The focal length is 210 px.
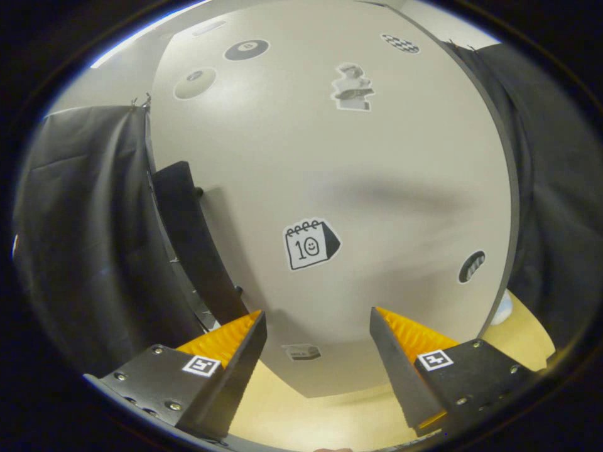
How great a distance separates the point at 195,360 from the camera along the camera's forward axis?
0.060 m

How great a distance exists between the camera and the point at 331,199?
0.147 meters

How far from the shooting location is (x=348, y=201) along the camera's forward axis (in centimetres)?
14.7

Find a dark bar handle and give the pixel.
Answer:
(193, 242)

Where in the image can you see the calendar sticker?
(310, 243)

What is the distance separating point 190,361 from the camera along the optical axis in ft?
0.190

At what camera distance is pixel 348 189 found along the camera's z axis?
144 millimetres

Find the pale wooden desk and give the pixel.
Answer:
(313, 420)

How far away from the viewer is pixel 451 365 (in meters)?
0.044

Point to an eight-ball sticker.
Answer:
[246,48]

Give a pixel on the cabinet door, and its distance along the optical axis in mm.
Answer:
(325, 188), 144 mm

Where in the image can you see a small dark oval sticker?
(472, 267)
